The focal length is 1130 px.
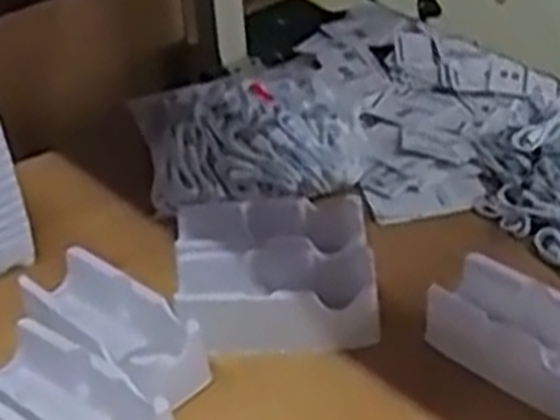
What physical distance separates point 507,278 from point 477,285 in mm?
26

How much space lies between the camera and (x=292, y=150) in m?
1.080

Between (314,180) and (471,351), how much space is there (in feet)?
0.881

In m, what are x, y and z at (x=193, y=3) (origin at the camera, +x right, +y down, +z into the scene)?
(-0.105, -0.252, 1.401)

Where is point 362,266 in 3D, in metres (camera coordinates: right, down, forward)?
(0.067, 0.047, 0.926)

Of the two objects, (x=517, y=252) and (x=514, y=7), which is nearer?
(x=514, y=7)

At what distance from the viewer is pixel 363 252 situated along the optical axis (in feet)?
3.081

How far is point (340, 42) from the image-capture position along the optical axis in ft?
4.483

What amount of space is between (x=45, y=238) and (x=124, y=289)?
217 mm

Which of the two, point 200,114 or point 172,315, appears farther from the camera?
point 200,114

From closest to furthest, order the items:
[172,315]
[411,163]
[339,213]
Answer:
[172,315] → [339,213] → [411,163]

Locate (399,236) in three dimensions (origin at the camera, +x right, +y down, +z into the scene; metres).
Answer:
(0.111, 0.025, 1.049)

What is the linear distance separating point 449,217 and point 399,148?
0.330 feet

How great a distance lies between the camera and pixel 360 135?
3.652 ft

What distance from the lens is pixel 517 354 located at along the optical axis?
852 mm

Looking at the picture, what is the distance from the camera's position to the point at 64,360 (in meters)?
0.860

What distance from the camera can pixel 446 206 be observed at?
1.074m

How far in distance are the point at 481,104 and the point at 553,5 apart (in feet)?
2.740

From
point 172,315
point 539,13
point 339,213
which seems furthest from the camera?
point 339,213

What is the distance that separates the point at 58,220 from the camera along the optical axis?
1.131 metres

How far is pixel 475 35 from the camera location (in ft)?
1.386

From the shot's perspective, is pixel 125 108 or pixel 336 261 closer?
pixel 336 261

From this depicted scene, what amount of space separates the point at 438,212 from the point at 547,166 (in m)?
0.112
